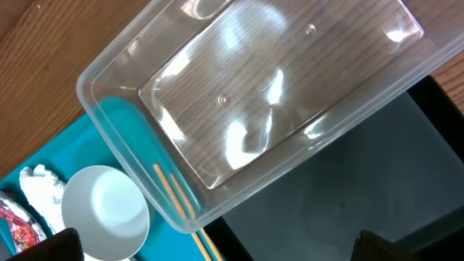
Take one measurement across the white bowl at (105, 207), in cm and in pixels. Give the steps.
True size ~ 12.4 cm
Edge pixels: (76, 173), (135, 253)
Size in pixels = sqrt((135 - 76)**2 + (253 - 173)**2) = 99 px
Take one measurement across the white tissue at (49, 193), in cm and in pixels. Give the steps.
True size ~ 5.5 cm
Edge pixels: (33, 206), (63, 182)
Size in pixels = sqrt((63 - 33)**2 + (206 - 182)**2) = 38 px
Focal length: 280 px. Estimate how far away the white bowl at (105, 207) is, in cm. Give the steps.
Depth = focal length * true size / size in pixels = 280 * 12.4 / 99 = 35.1 cm
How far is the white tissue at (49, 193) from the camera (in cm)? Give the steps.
Depth = focal length * true size / size in pixels = 280 * 5.5 / 38 = 40.5 cm
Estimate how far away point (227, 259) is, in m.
0.348
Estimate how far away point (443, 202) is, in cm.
29.4
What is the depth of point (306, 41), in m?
0.311
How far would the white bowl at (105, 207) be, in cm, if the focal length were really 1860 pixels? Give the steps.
Depth = focal length * true size / size in pixels = 1860 * 12.4 / 99 = 233.0 cm
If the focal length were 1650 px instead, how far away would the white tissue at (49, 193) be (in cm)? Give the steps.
Depth = focal length * true size / size in pixels = 1650 * 5.5 / 38 = 238.8 cm
